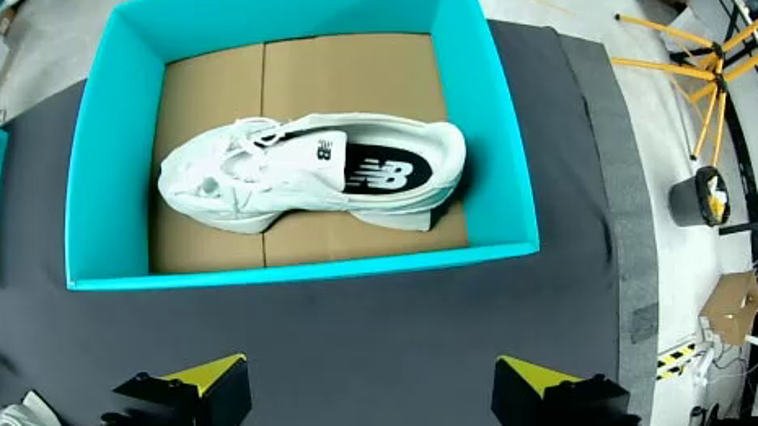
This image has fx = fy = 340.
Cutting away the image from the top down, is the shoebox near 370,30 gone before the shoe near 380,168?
yes
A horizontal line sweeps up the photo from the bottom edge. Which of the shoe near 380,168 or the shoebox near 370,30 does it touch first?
the shoe
